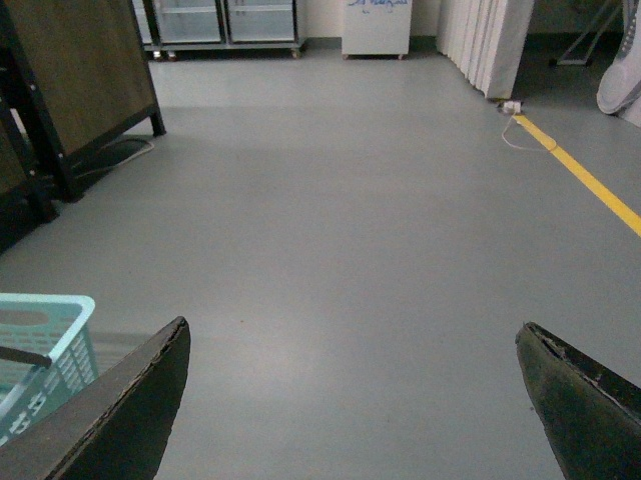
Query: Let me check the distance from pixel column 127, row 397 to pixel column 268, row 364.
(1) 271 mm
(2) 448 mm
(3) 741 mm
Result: 3
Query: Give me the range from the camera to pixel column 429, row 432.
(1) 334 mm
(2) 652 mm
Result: 2
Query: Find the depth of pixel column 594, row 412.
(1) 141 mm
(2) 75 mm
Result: 2
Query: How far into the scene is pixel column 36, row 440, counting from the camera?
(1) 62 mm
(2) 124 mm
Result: 1
